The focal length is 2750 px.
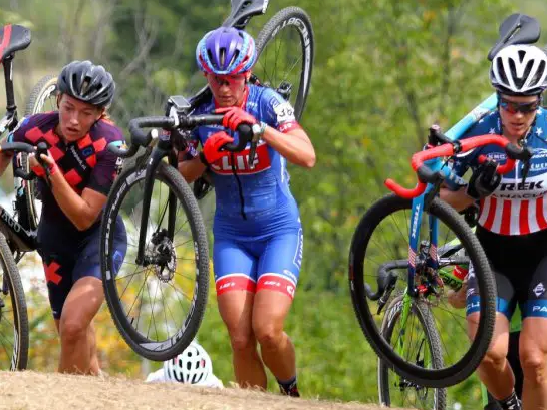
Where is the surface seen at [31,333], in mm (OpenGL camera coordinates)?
(-3297, -1751, -37493)

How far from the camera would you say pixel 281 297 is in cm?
1758

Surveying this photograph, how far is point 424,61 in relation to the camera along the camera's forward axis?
48.4 m

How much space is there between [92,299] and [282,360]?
4.95 feet

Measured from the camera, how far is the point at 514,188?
17.6 metres

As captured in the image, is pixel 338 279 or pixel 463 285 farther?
pixel 338 279

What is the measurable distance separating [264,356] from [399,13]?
3058 centimetres

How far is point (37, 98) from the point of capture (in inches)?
808

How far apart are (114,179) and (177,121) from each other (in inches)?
67.4

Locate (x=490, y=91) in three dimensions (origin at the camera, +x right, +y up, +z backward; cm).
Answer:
(390, 204, -4954)

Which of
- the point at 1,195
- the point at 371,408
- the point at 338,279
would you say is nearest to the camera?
the point at 371,408

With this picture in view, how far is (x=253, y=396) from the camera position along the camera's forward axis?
16.8 metres

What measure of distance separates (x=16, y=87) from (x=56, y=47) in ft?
11.8

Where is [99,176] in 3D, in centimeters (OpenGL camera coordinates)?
(-118, 19, -1864)

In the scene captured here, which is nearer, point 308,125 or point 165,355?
point 165,355

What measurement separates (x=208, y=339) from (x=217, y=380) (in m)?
18.7

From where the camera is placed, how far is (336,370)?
40622mm

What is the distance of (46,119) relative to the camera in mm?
18921

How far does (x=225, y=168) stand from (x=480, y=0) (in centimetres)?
3028

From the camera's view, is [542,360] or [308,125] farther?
[308,125]

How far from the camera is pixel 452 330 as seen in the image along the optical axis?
3753 cm

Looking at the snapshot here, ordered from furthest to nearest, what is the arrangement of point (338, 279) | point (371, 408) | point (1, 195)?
point (1, 195)
point (338, 279)
point (371, 408)

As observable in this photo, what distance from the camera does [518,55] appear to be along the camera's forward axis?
56.2 feet
